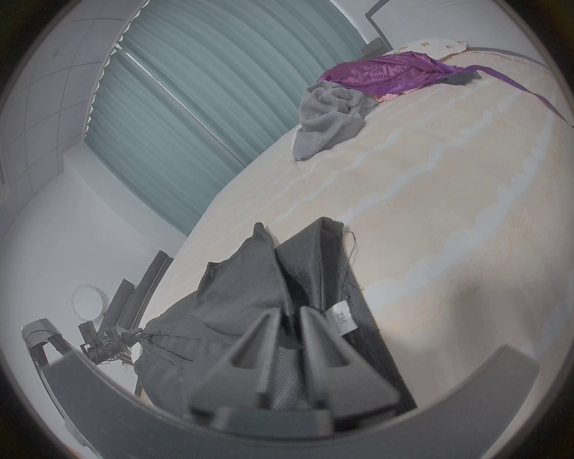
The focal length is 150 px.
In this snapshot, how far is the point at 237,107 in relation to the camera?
1107mm

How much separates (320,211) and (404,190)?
0.287 ft

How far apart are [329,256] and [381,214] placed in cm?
5.6

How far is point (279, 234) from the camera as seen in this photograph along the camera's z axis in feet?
0.653

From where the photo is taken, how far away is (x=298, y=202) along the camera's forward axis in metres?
0.219

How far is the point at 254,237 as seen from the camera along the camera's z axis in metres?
0.243

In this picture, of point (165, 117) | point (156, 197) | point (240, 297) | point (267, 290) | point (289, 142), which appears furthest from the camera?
point (156, 197)

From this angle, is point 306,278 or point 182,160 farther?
point 182,160

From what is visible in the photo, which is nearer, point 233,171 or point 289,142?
point 289,142

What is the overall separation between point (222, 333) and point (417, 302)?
19.1 cm

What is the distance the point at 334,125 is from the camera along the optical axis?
242 millimetres

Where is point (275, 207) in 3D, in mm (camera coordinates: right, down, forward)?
(-18, -37, 260)

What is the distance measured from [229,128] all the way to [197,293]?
1.494m

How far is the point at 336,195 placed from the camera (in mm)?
169

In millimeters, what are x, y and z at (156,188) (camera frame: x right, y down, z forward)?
(-1729, -543, 1644)

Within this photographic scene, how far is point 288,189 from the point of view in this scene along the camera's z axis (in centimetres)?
27.6

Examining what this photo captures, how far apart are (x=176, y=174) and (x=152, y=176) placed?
399 mm

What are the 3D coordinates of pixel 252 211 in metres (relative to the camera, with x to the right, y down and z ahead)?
(-0.073, -0.038, 0.326)

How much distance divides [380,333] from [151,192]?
2.565m

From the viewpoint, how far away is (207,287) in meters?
0.239

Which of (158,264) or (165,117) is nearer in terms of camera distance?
(165,117)

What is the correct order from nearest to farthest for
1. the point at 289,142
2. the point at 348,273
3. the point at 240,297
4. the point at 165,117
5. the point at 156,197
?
1. the point at 348,273
2. the point at 240,297
3. the point at 289,142
4. the point at 165,117
5. the point at 156,197

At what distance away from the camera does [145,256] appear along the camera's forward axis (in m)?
1.676
